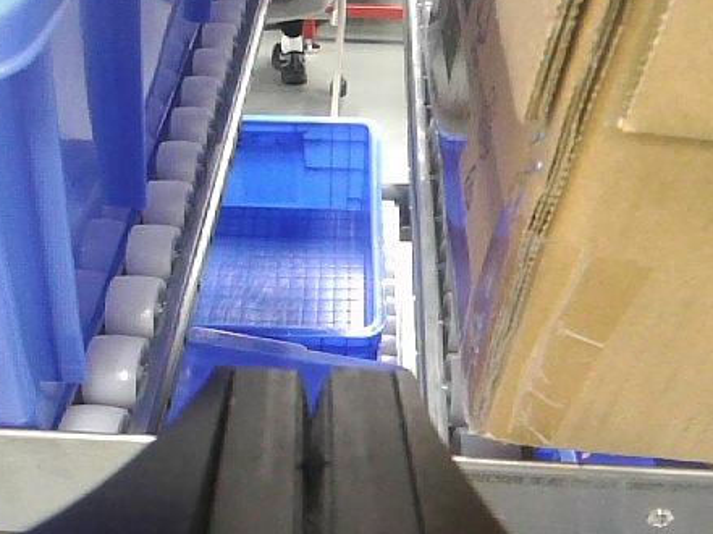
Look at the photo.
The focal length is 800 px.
With the spot at (668, 269) as zero, what's the depth of the spot at (120, 117)? A rough figure will do. Say it as you would aloud.
Answer: One hundred eight millimetres
What is the distance between the camera and the spot at (550, 146)? A rough figure will do. Say it as you would aloud.
Answer: Two hundred nineteen millimetres
Would the spot at (631, 419) be more than 600 millimetres from the camera in this shot?
Answer: No
